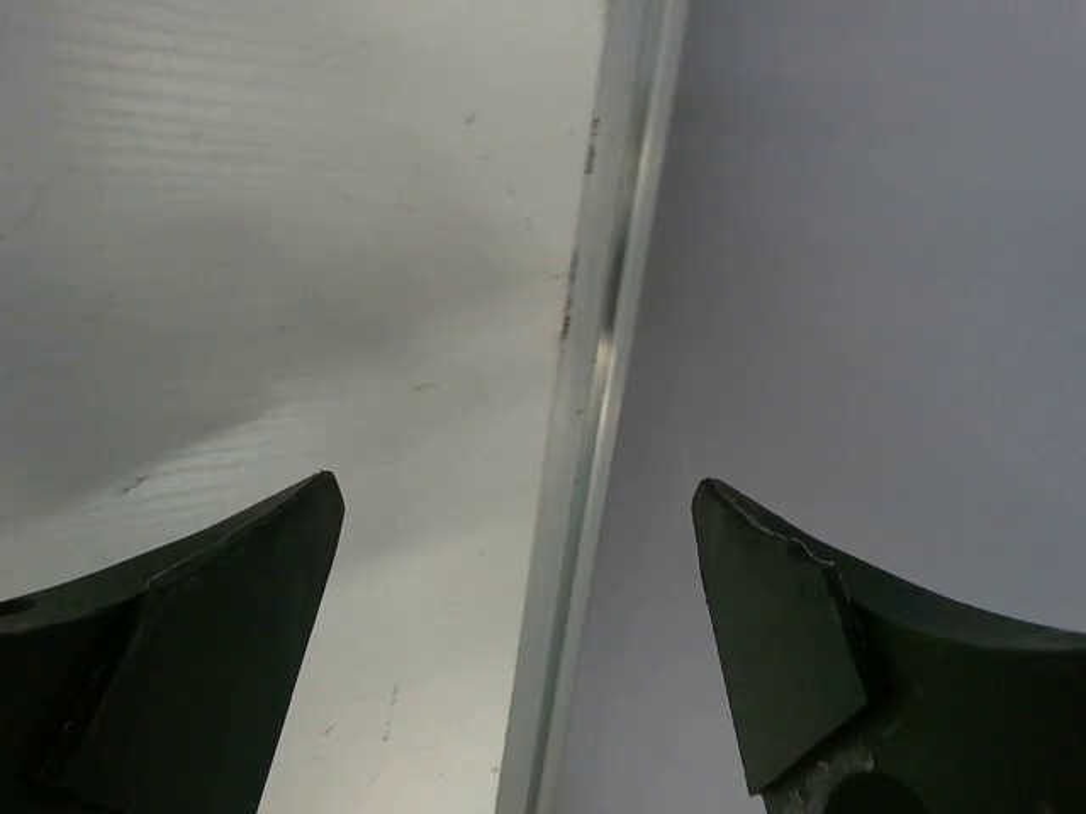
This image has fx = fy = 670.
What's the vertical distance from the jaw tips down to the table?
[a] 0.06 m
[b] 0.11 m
[a]
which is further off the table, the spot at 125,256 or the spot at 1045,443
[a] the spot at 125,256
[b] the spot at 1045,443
[b]
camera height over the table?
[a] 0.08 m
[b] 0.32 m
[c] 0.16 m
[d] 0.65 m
[c]
